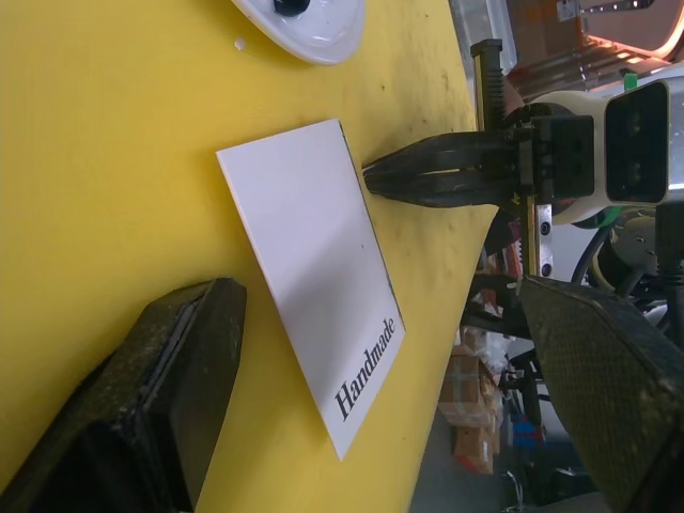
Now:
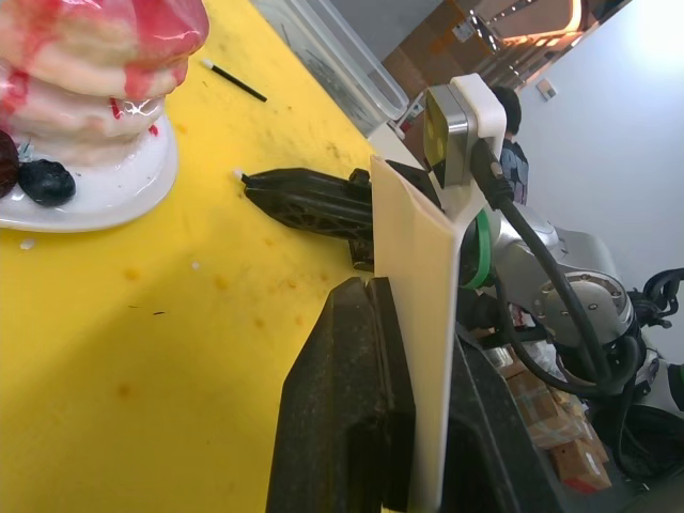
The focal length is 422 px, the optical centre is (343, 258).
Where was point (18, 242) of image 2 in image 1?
[234, 38]
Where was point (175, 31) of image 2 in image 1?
out of view
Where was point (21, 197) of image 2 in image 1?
out of view
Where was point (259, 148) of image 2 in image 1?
[401, 45]
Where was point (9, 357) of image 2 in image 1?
[217, 160]
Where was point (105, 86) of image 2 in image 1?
out of view
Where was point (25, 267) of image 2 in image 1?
[235, 69]
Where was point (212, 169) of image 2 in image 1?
[370, 46]
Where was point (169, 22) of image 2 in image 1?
out of view
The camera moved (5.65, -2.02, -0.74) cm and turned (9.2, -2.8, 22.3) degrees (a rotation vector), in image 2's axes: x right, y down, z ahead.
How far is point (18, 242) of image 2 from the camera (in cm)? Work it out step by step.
In image 1: (234, 38)
Lens distortion: small
Corrected for the turn = (234, 38) rotated by (-9.2, 2.8, -22.3) degrees = (204, 168)
Disparity in x = 204 - 18 = 186 px
Pixels from centre = 204 - 343 = -139 px
Depth = (focal length × move right - pixels from centre × move ahead) / disparity = (422 × 5.65 - (-139) × (-0.74)) / 186 = (2384.3 - 102.86) / 186 = 2281.44 / 186 = 12.3 cm
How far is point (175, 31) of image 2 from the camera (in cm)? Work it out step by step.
In image 1: out of view, so can't triangulate
Depth by eye ≈ 12.4 cm
